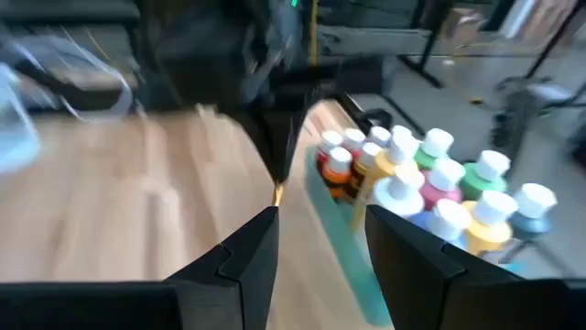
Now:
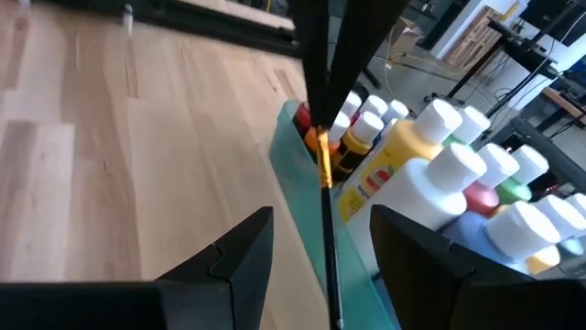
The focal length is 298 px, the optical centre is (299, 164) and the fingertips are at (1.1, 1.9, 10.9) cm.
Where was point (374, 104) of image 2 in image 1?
[376, 135]
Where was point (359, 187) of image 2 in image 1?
[362, 200]
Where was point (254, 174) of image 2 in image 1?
[294, 203]
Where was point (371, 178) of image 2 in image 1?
[367, 193]
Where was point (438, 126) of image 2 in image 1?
[397, 152]
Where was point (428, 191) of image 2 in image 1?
[386, 201]
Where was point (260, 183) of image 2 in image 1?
[299, 209]
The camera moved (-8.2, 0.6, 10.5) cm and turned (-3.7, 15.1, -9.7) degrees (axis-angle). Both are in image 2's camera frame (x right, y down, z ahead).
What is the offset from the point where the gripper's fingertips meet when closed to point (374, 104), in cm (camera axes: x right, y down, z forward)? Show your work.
Same point in image 1: (376, 135)
Lens distortion: small
Without the rotation = (376, 135) rotated by (3.7, -15.1, 9.7) degrees = (302, 123)
Disparity in x = 302 − 374 = -72 px
Pixels from centre = 302 − 299 = 3 px
Depth = (focal length × move right − pixels from centre × move ahead) / disparity = (298 × (-8.2) − 3 × 10.5) / (-72) = (-2443.6 − 31.5) / (-72) = -2475.1 / (-72) = 34.4 cm
Right of the camera = (x − centre x) × depth / focal length = (374 − 299) × 34.4 / 298 = 8.7 cm
Down from the camera = (y − centre y) × depth / focal length = (104 − 164) × 34.4 / 298 = -6.9 cm
Offset = (right, down, depth) − fingertips = (8.7, -6.9, 34.4) − (1.1, 1.9, 10.9) = (7.6, -8.8, 23.5) cm
Would closing now pinch that exact spot? no
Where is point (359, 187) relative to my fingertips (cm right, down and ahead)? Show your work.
Same point in image 1: (362, 200)
Lens distortion: small
Without the rotation = (362, 200) rotated by (3.7, -15.1, 9.7) degrees = (278, 183)
Disparity in x = 278 − 359 = -81 px
Pixels from centre = 278 − 299 = -21 px
Depth = (focal length × move right − pixels from centre × move ahead) / disparity = (298 × (-8.2) − (-21) × 10.5) / (-81) = (-2443.6 − (-220.5)) / (-81) = -2223.1 / (-81) = 27.4 cm
Right of the camera = (x − centre x) × depth / focal length = (359 − 299) × 27.4 / 298 = 5.5 cm
Down from the camera = (y − centre y) × depth / focal length = (187 − 164) × 27.4 / 298 = 2.1 cm
Offset = (right, down, depth) − fingertips = (5.5, 2.1, 27.4) − (1.1, 1.9, 10.9) = (4.4, 0.2, 16.5) cm
Would closing now pinch that exact spot? no
